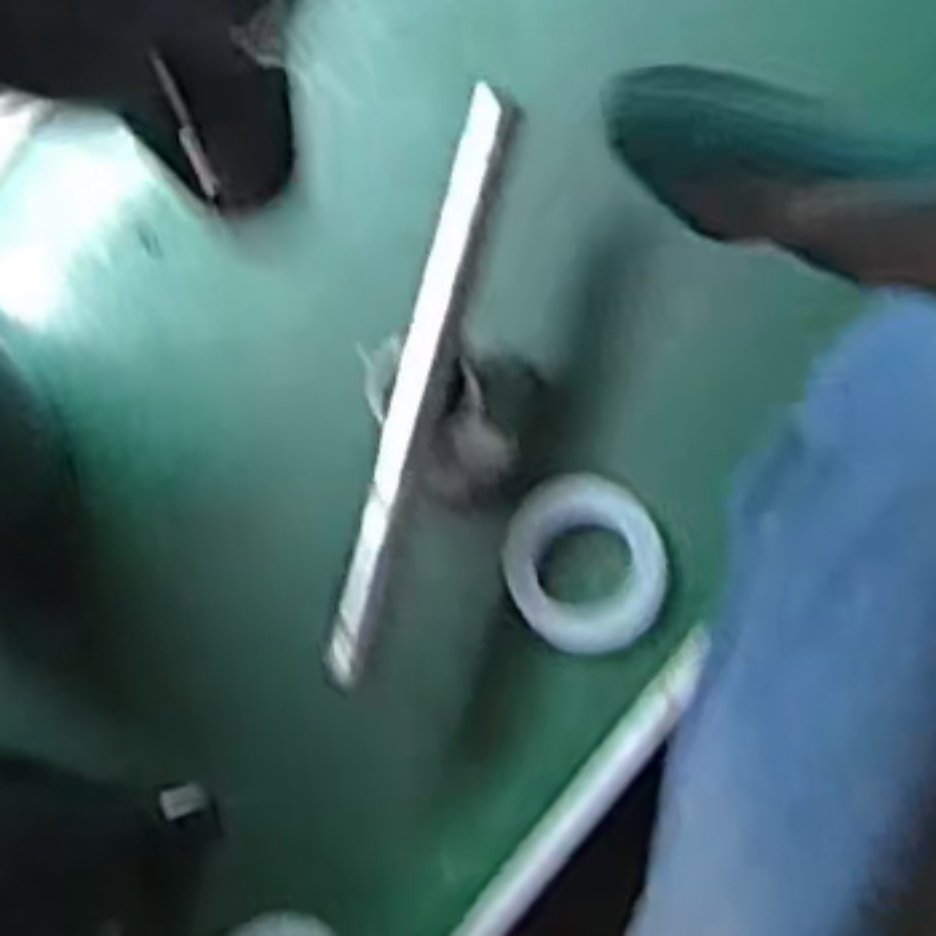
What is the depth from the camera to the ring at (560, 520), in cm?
59.2
